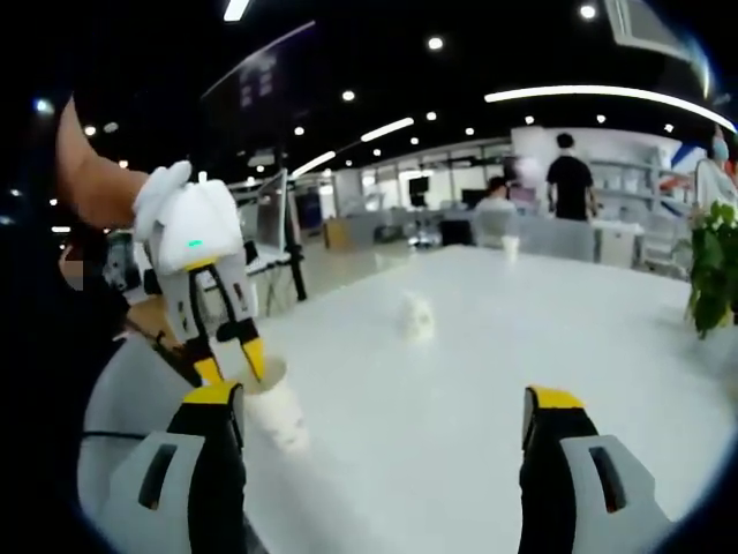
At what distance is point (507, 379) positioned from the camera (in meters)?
0.307

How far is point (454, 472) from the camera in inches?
7.35

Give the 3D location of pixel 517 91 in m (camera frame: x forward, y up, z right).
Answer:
(2.137, 2.537, 1.824)

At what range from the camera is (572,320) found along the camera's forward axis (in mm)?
407

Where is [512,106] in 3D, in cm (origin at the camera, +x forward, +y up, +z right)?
(316.6, 322.7, 243.5)

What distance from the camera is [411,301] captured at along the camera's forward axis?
441 millimetres

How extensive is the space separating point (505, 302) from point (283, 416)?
53.4cm

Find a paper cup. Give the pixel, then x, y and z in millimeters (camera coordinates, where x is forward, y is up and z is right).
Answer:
(280, 418), at (209, -142, -103)

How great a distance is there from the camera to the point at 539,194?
7.979 ft

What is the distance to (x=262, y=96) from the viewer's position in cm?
50.1

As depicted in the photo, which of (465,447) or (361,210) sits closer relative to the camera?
(465,447)

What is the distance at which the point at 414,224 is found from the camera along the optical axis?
18.252 feet

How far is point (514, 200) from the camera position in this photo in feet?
8.346

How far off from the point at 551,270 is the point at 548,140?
4.580 metres

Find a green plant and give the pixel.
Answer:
[715, 271]

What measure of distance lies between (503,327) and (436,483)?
0.346 meters

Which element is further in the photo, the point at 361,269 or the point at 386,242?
the point at 386,242

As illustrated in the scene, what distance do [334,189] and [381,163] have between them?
4.174 feet

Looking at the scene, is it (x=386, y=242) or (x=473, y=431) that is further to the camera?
(x=386, y=242)
